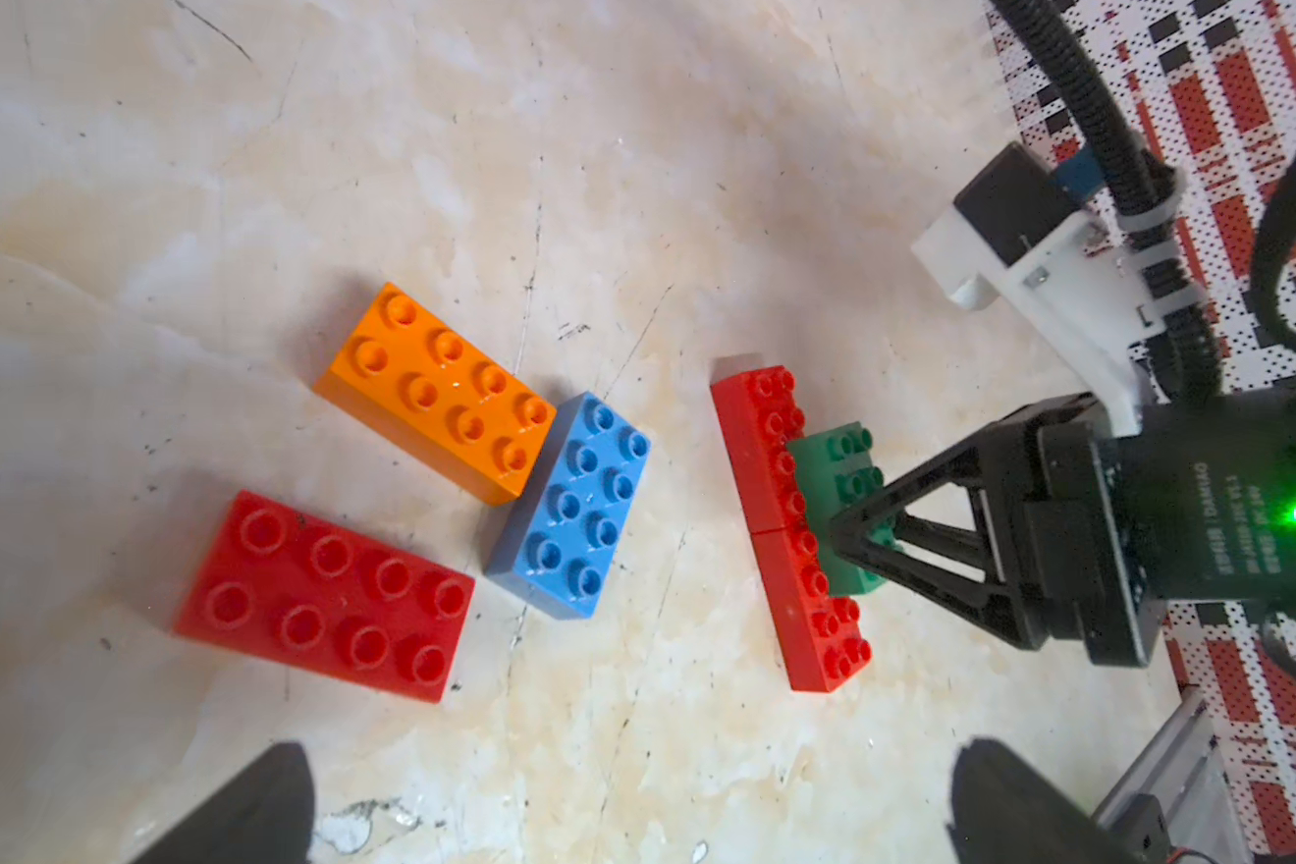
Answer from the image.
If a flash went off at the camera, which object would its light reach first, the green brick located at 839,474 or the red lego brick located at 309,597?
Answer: the red lego brick
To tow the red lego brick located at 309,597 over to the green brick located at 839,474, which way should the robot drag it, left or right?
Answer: right
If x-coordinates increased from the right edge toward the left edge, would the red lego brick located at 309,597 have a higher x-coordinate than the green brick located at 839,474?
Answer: yes
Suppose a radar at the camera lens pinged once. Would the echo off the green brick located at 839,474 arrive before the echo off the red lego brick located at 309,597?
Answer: no
